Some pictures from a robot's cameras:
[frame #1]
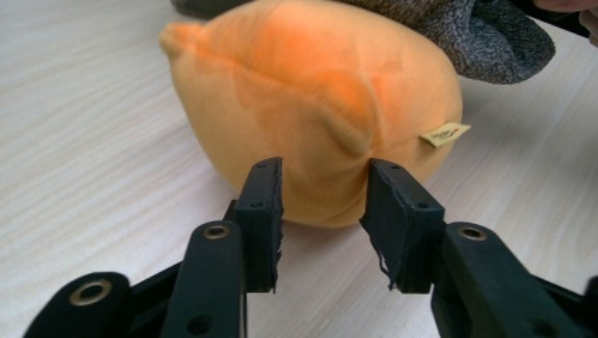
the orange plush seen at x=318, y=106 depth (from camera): 11.6 centimeters
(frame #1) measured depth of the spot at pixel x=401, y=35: 13.2 centimeters
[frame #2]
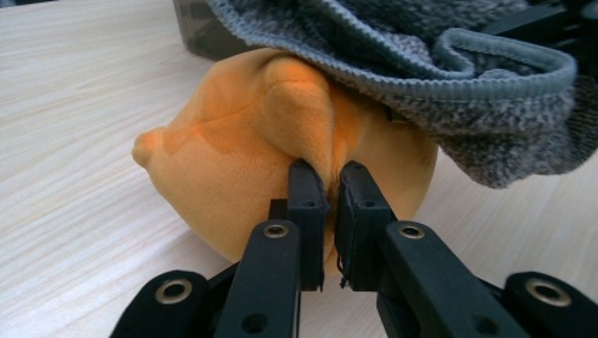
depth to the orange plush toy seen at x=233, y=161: 10.7 centimeters
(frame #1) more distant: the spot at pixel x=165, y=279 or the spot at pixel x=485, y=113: the spot at pixel x=485, y=113
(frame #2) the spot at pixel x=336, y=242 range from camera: 9.5 centimeters
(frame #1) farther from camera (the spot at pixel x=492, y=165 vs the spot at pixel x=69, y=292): the spot at pixel x=492, y=165
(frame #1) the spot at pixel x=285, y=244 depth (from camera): 16.9 centimeters
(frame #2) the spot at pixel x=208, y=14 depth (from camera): 27.0 centimeters
